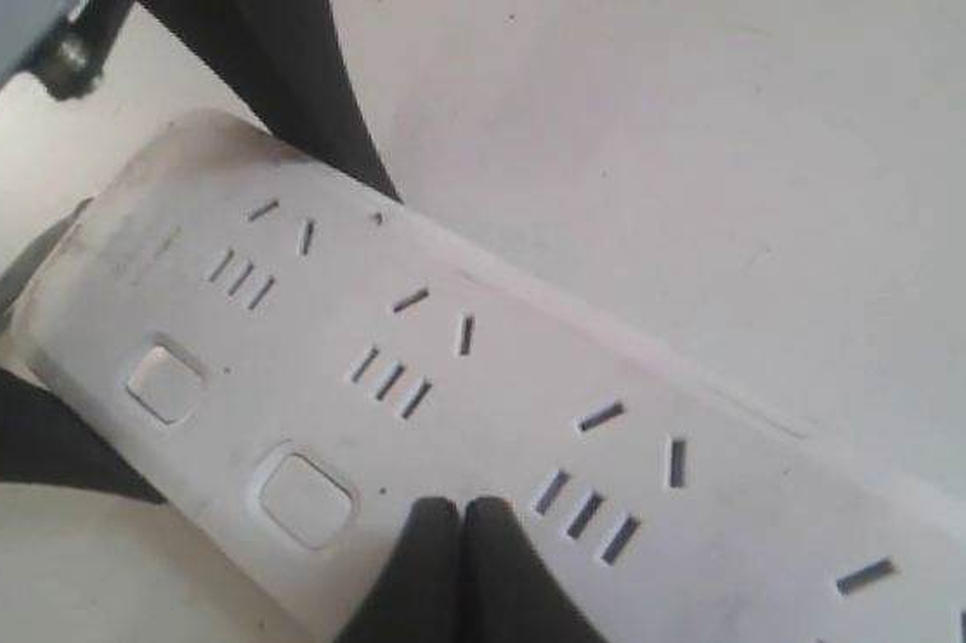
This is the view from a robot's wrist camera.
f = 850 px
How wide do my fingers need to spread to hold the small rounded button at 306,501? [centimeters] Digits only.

1.0

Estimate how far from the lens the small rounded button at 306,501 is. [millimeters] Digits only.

130

